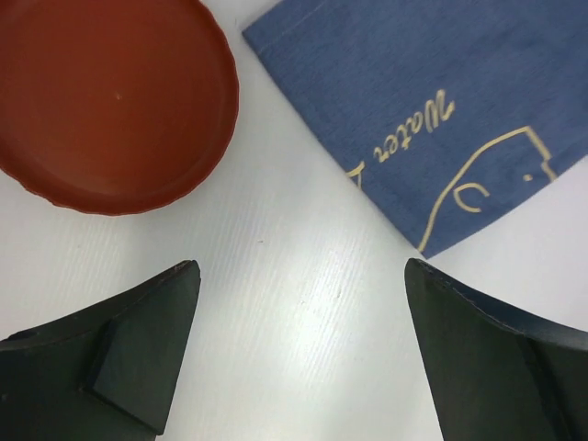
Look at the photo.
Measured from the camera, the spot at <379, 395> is 13.6in away.
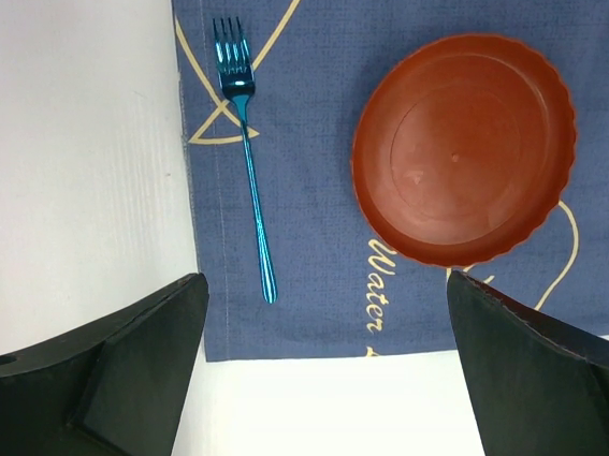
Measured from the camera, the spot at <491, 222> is 13.3in away.
